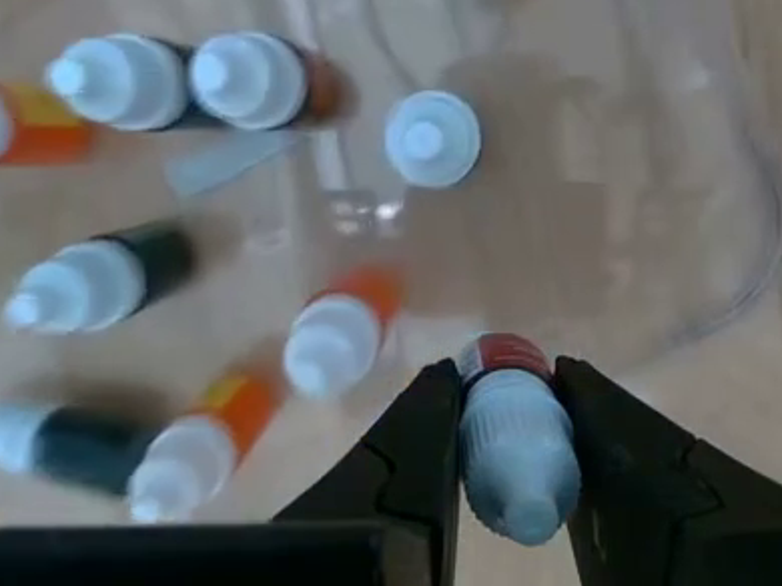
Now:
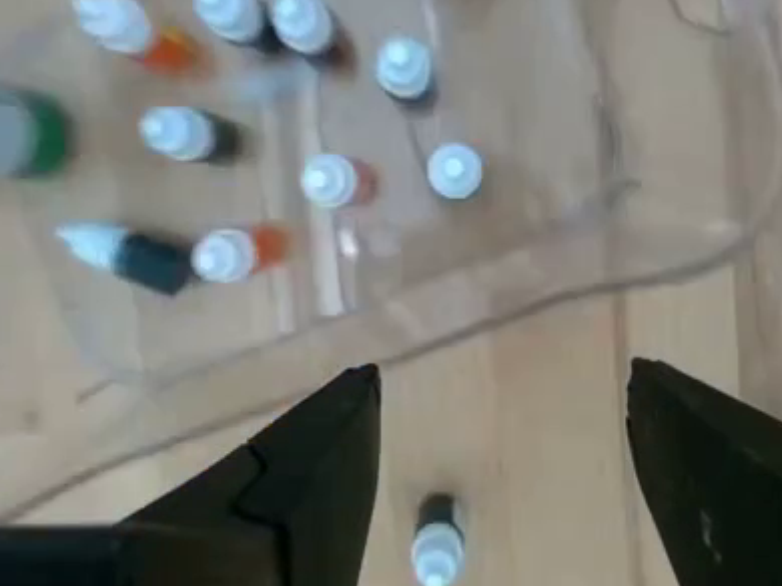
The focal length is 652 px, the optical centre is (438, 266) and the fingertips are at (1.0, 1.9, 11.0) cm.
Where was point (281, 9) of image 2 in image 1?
[203, 81]
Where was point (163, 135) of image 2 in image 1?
[53, 314]
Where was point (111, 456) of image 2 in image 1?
out of view
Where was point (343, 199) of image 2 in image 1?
[358, 377]
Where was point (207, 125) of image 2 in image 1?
[129, 265]
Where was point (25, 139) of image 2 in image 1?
out of view
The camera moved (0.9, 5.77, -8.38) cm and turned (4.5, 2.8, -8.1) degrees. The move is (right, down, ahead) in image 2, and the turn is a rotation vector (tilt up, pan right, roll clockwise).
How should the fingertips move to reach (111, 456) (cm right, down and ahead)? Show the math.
Same point in image 1: out of view, so can't triangulate
Estimated depth: about 26.5 cm
Right of the camera = (x - centre x) * depth / focal length = (111 - 438) * 26.5 / 652 = -13.3 cm
Down from the camera = (y - centre y) * depth / focal length = (456 - 266) * 26.5 / 652 = 7.7 cm
From the fingertips = (right, down, depth) - fingertips = (-13.3, 7.7, 26.5) - (1.0, 1.9, 11.0) = (-14.3, 5.8, 15.5) cm
Would closing now pinch that exact spot? no
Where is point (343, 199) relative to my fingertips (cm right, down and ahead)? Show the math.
Same point in image 1: (358, 377)
Lens distortion: small
Without the rotation = (358, 377) rotated by (-4.5, -2.8, 8.1) degrees = (305, 416)
Parallax in y = 416 - 199 = 217 px
Pixels from centre = 416 - 266 = 150 px
Depth = (focal length * move down - pixels from centre * move ahead) / parallax = (652 * 5.77 - 150 * (-8.38)) / 217 = (3762.04 - (-1257)) / 217 = 5019.04 / 217 = 23.1 cm
Right of the camera = (x - centre x) * depth / focal length = (343 - 438) * 23.1 / 652 = -3.4 cm
Down from the camera = (y - centre y) * depth / focal length = (199 - 266) * 23.1 / 652 = -2.4 cm
From the fingertips = (right, down, depth) - fingertips = (-3.4, -2.4, 23.1) - (1.0, 1.9, 11.0) = (-4.4, -4.3, 12.1) cm
Would closing now pinch that exact spot? no
